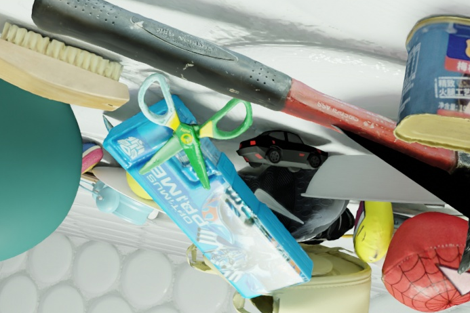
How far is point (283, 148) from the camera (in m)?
0.59
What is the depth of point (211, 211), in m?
0.62
